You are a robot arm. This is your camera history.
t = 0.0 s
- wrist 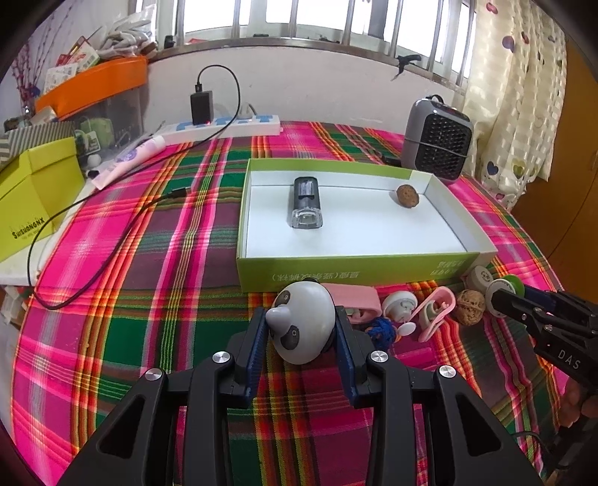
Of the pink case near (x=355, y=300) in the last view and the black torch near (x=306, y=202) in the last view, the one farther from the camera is the black torch.
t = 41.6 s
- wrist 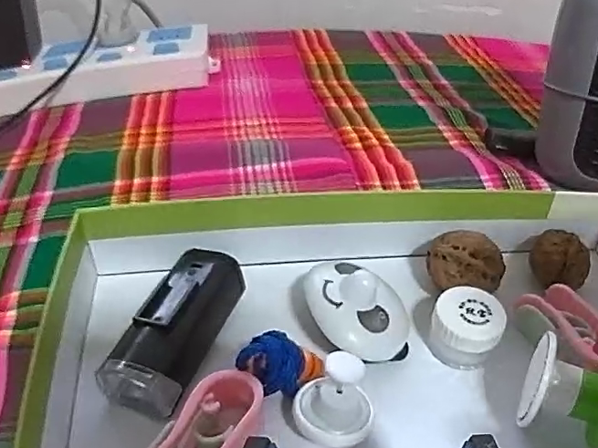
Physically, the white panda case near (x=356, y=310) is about 1.8 in in length.
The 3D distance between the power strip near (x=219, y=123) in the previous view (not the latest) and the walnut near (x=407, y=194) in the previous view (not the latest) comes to 13.8 in.
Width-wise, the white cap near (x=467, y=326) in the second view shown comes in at 1.0 in.
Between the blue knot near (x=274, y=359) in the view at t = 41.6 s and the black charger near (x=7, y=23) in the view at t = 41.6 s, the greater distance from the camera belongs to the black charger.
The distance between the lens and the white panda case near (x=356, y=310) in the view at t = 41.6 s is 7.5 in.
